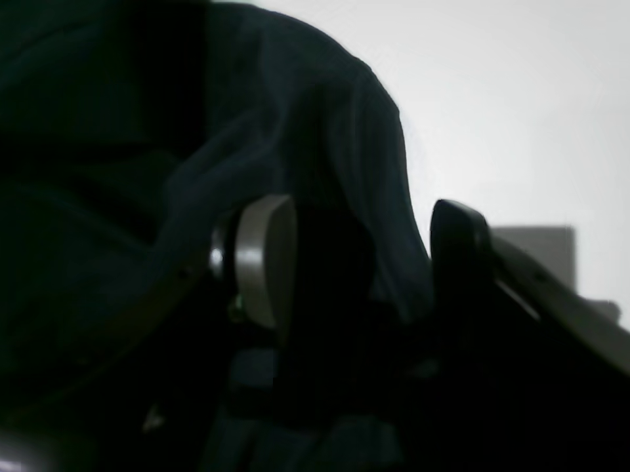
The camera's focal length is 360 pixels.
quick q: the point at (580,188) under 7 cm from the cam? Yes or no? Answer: no
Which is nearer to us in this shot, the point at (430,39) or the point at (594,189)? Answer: point at (594,189)
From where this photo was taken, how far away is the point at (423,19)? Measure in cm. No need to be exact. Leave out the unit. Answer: 16
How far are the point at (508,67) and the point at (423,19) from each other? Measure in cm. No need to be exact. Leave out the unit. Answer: 4
